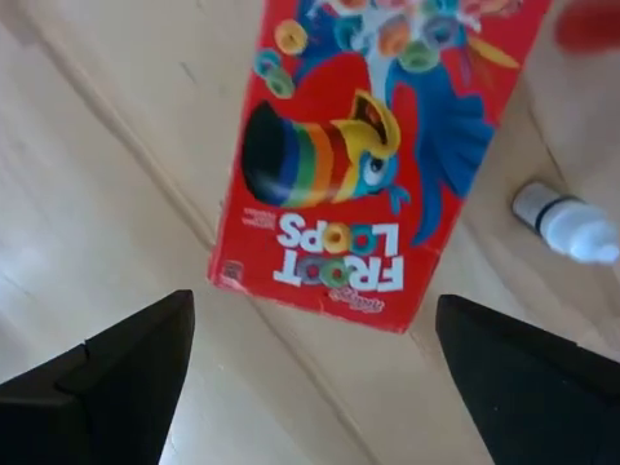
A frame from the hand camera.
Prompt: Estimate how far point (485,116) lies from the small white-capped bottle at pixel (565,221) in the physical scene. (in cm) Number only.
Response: 4.8

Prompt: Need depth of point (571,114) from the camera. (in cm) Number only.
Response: 16.0

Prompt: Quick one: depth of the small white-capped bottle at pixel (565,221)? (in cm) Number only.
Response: 14.2

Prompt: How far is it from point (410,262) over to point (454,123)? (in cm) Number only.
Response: 4.6

